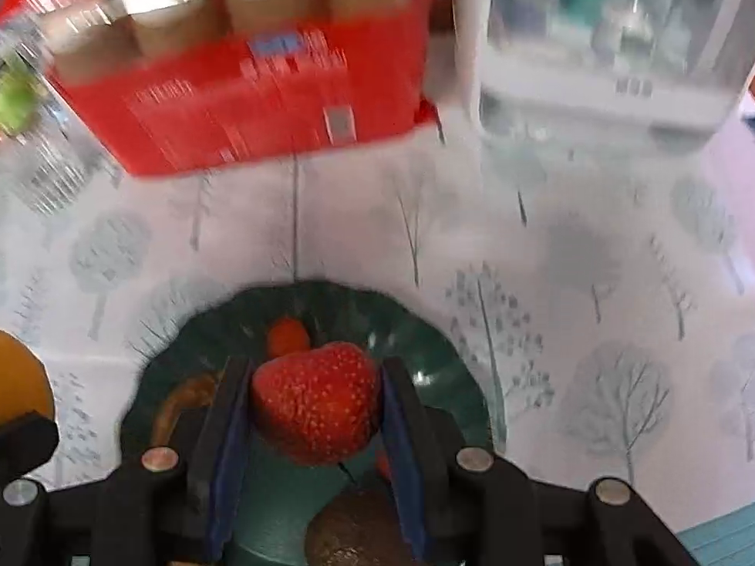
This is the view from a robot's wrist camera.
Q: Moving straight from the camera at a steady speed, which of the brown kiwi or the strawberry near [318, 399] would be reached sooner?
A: the strawberry
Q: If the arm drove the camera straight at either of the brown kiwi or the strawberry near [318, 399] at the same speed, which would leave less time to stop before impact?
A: the strawberry
